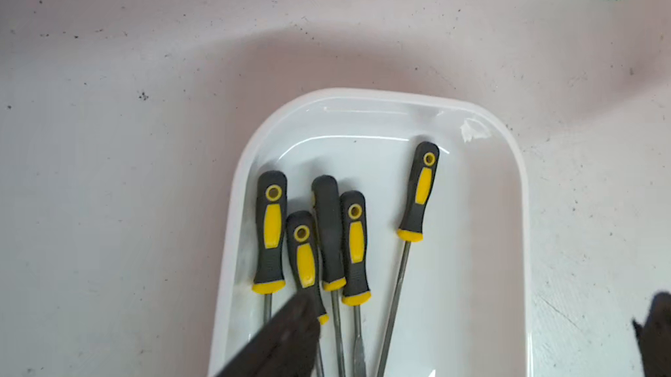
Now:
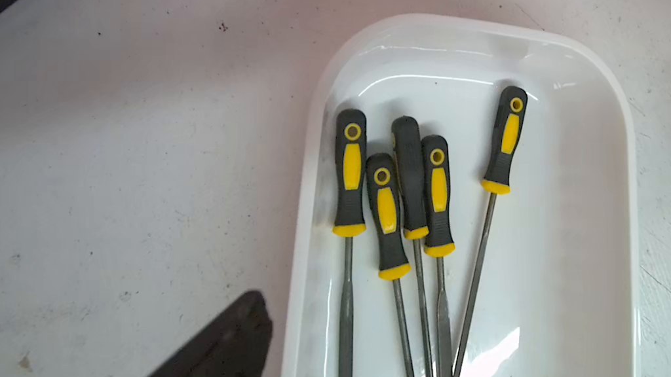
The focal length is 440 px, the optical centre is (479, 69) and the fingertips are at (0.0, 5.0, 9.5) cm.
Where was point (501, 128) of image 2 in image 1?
[415, 180]
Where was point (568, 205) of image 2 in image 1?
[475, 248]
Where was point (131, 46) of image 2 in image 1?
[44, 117]
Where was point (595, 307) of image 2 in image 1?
[498, 339]
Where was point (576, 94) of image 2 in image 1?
[483, 147]
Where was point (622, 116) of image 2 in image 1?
[517, 169]
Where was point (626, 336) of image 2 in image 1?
[521, 364]
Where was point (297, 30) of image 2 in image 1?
[220, 97]
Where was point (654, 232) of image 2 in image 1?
[553, 265]
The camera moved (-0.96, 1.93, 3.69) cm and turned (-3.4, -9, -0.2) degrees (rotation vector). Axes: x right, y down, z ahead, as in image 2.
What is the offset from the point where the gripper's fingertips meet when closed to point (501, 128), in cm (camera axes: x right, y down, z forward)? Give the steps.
Match in image 1: (415, 180)
Lens distortion: small, but non-square pixels can throw off triangulation
Depth by eye ≈ 26.7 cm
Right of the camera ≈ 1.3 cm
Down from the camera ≈ 3.3 cm
Offset = (right, down, depth) - fingertips = (1.3, 3.3, 26.7) - (0.0, 5.0, 9.5) = (1.3, -1.7, 17.2) cm
Between the fingers? no
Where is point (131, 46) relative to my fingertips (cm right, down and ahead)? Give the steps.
Match in image 1: (44, 117)
Lens distortion: small, but non-square pixels can throw off triangulation
Depth by eye ≈ 22.2 cm
Right of the camera = (x - centre x) × depth / focal length = (131 - 479) × 22.2 / 440 = -17.6 cm
Down from the camera = (y - centre y) × depth / focal length = (46 - 69) × 22.2 / 440 = -1.2 cm
Offset = (right, down, depth) - fingertips = (-17.6, -1.2, 22.2) - (0.0, 5.0, 9.5) = (-17.6, -6.2, 12.7) cm
Between the fingers? no
